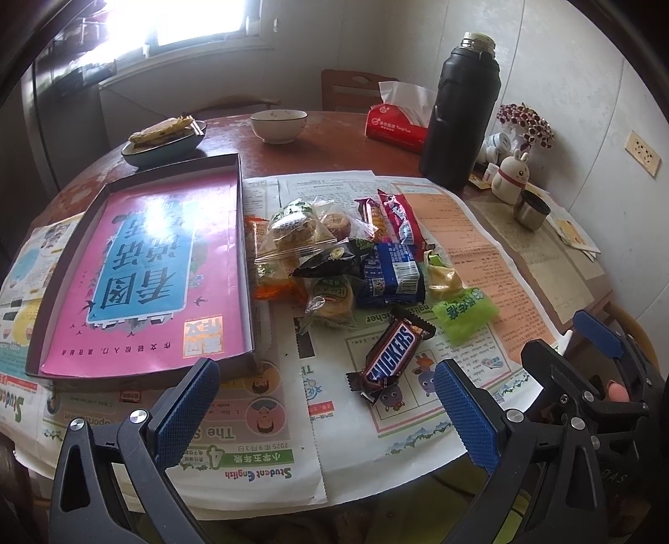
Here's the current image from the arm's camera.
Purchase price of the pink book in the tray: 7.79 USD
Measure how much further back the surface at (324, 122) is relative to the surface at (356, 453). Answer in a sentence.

The distance from the camera to the surface at (324, 122) exceeds that to the surface at (356, 453) by 17.3 inches.

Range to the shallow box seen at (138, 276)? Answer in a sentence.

The shallow box seen at (138, 276) lies at roughly 7.8 inches from the camera.

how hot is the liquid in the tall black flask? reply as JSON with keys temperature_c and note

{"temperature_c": null, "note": "can't tell from the photo"}

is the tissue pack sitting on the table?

Yes, it's on the table.

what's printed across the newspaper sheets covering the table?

text and cartoon pictures

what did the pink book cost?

7.79 USD

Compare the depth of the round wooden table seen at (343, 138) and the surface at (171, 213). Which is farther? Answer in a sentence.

Of the round wooden table seen at (343, 138) and the surface at (171, 213), the one sitting further away is the round wooden table seen at (343, 138).

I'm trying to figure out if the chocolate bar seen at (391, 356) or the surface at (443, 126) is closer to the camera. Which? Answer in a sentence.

Of the chocolate bar seen at (391, 356) and the surface at (443, 126), the lower depth value goes to the chocolate bar seen at (391, 356).

